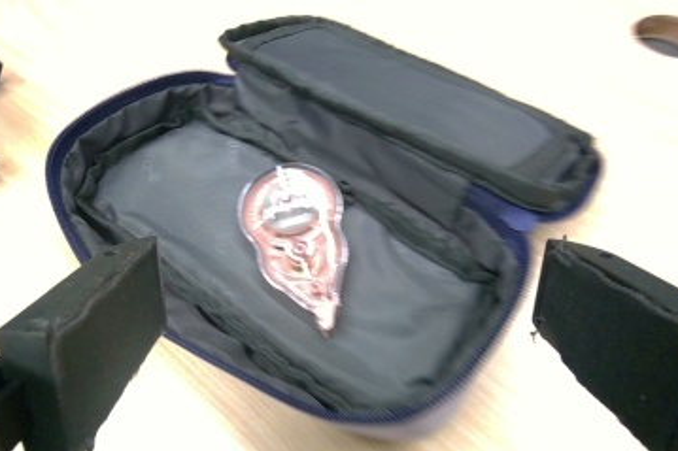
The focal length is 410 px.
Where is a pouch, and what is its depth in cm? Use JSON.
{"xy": [454, 165], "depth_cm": 18.1}
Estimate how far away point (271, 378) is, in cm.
17.4
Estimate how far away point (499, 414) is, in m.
0.170
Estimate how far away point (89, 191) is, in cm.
21.3
